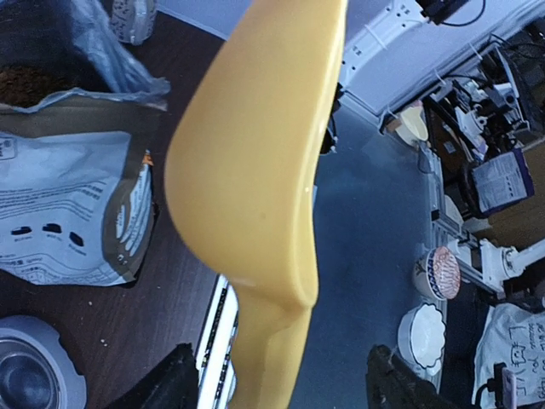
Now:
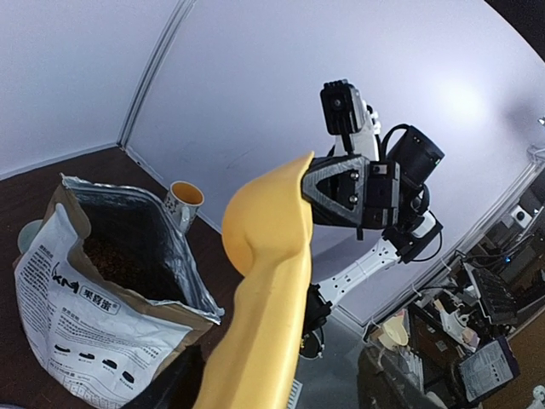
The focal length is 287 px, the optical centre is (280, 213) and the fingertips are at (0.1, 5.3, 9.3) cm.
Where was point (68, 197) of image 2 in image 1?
out of view
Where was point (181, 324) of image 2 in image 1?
[108, 130]
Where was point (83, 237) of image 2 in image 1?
out of view
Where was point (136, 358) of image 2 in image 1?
[77, 208]
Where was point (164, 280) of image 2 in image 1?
[81, 74]
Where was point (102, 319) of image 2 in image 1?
[3, 172]
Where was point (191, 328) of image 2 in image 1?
[128, 133]
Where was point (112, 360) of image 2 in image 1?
[53, 221]
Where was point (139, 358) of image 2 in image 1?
[80, 206]
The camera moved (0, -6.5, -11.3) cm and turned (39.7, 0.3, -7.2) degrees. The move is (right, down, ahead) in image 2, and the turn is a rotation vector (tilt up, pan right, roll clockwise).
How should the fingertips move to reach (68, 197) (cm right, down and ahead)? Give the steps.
Match in image 1: out of view, so can't triangulate
Estimated depth ≈ 23.3 cm
Right of the camera ≈ -21.1 cm
Down from the camera ≈ -1.6 cm
From the fingertips = (right, down, depth) - fingertips = (-21.1, -1.6, 23.3) - (0.1, 5.3, 9.3) = (-21.2, -6.9, 14.0) cm
Would closing now pinch that exact spot? no
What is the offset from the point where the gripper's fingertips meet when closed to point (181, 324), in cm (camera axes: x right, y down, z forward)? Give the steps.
Match in image 1: (108, 130)
Lens distortion: noticeable, but triangulation still works here
Without the rotation = (108, 130) rotated by (-39.7, -0.3, 7.2) degrees = (101, 315)
Disparity in x = 101 - 181 = -80 px
Pixels from centre = 101 - 280 = -179 px
Depth = (focal length * move right - pixels from centre * move ahead) / disparity = (287 * 0 - (-179) * (-11.3)) / (-80) = (0 - 2022.7) / (-80) = -2022.7 / (-80) = 25.3 cm
Right of the camera ≈ -9.5 cm
Down from the camera ≈ 10.7 cm
From the fingertips = (right, down, depth) - fingertips = (-9.5, 10.7, 25.3) - (0.1, 5.3, 9.3) = (-9.6, 5.4, 16.0) cm
Would closing now pinch that exact spot? no
